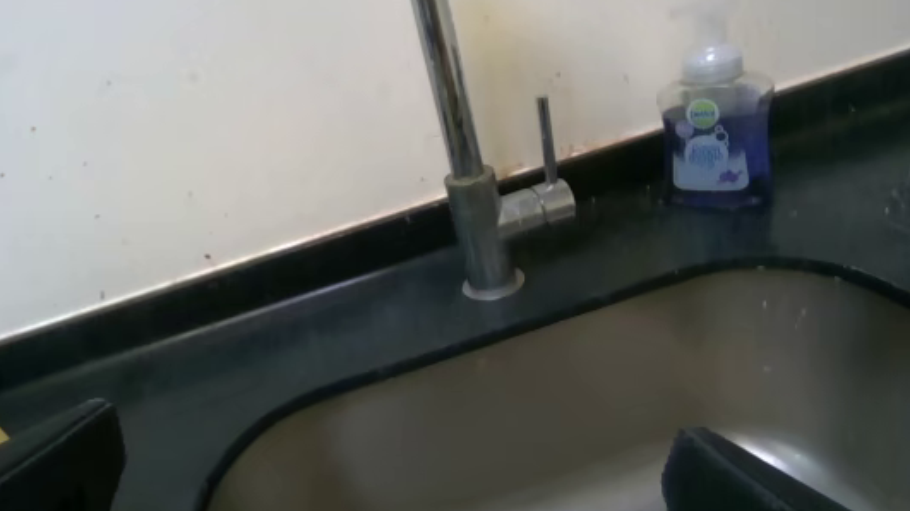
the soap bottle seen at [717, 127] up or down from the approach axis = down
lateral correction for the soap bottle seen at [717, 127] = right
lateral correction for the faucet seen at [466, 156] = right
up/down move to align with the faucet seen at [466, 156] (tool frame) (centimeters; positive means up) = -5.0
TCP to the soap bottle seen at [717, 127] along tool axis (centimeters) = 33.7
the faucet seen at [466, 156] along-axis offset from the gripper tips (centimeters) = 29.4
